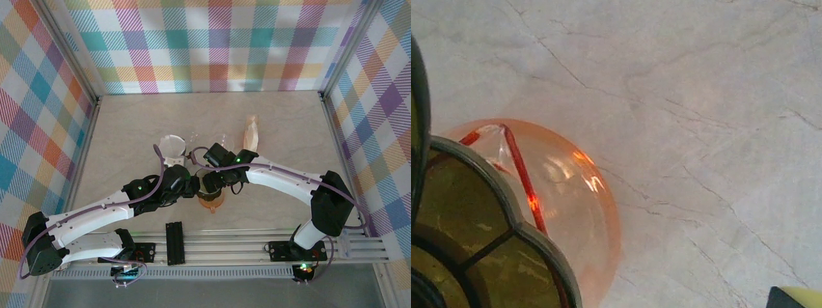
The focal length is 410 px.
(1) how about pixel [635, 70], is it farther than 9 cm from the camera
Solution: yes
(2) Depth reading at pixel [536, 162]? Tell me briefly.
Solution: Maybe 18.7 cm.
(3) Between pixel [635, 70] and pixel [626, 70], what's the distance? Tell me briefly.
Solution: About 0.4 cm.
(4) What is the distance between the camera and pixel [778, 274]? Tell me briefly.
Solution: Roughly 19.7 cm from the viewpoint.
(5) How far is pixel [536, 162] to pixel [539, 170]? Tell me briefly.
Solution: Around 0.4 cm, point to point.
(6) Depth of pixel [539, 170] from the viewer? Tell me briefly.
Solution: Somewhere near 18.8 cm.
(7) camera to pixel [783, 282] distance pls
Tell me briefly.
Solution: That's 19.8 cm.
